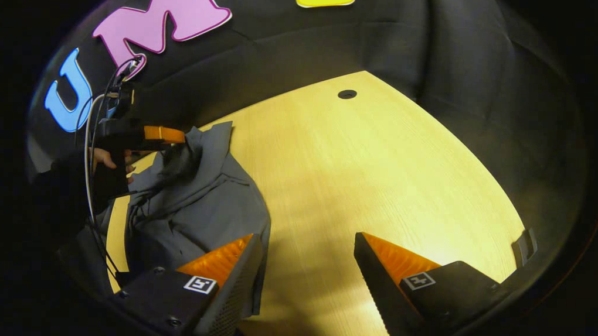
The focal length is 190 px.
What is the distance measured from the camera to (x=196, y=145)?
0.525 m

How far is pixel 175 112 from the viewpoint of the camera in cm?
49.5

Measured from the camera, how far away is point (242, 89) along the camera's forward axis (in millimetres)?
522

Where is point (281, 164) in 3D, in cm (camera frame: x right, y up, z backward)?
(-3.5, 0.7, -38.4)

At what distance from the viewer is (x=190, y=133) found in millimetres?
583

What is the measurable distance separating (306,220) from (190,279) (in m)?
0.231

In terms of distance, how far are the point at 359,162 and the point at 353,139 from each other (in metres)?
0.071

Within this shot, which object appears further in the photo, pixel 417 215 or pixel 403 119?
pixel 403 119

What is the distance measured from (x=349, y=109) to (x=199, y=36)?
44.8 centimetres

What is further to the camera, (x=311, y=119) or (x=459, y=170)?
(x=311, y=119)

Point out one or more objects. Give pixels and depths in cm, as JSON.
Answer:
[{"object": "grey garment", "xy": [198, 206], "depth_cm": 36.7}, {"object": "pale wooden table", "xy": [374, 177], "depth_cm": 29.7}]

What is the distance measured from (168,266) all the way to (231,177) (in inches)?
10.47

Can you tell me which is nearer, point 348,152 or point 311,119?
point 348,152

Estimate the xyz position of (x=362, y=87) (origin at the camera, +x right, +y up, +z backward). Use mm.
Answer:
(190, 274, -497)

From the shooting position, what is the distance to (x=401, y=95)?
41.7 centimetres

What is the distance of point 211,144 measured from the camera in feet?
1.572

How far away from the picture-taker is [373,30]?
0.398 m

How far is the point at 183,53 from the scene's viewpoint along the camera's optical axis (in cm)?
32.9
